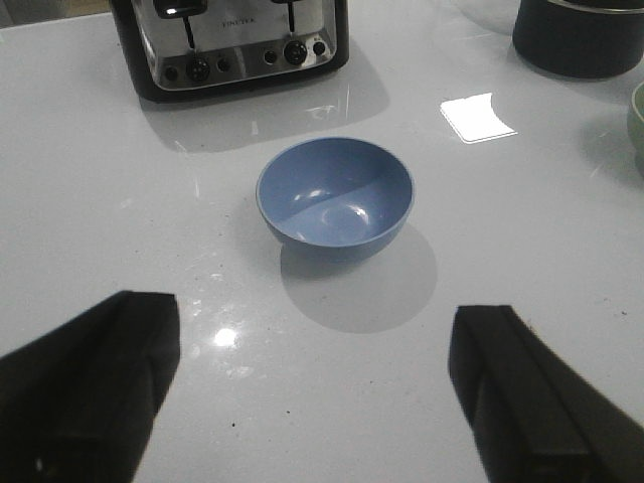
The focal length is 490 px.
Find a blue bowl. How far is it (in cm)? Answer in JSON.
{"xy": [336, 195], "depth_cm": 47.9}
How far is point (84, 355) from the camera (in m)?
0.084
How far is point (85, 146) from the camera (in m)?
0.562
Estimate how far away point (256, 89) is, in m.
0.618
